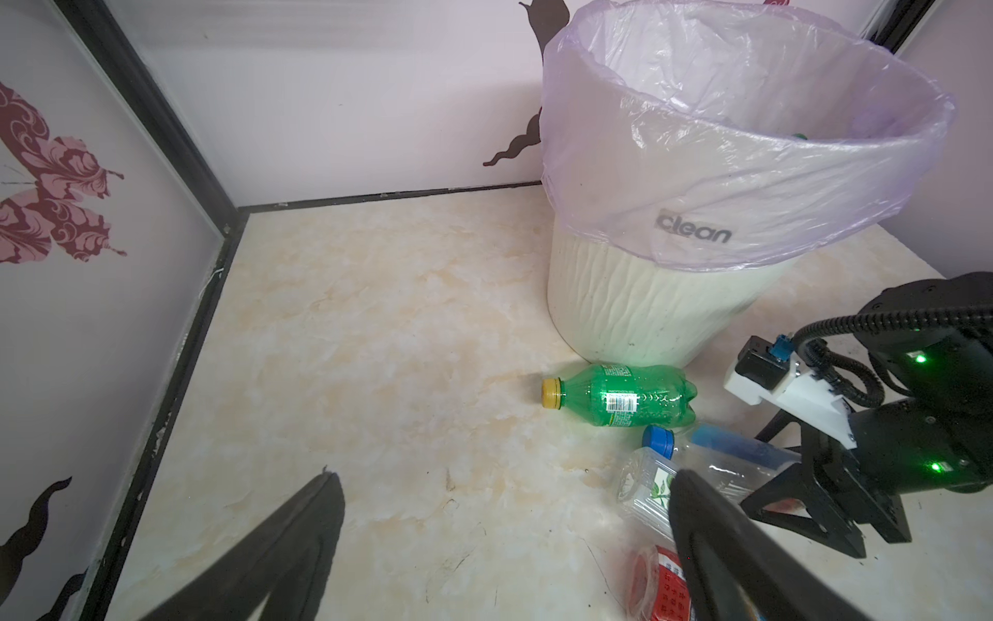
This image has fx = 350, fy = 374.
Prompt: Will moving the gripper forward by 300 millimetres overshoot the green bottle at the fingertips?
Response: Yes.

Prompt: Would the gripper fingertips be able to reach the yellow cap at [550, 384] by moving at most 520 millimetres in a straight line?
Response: Yes.

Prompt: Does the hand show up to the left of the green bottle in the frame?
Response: Yes.

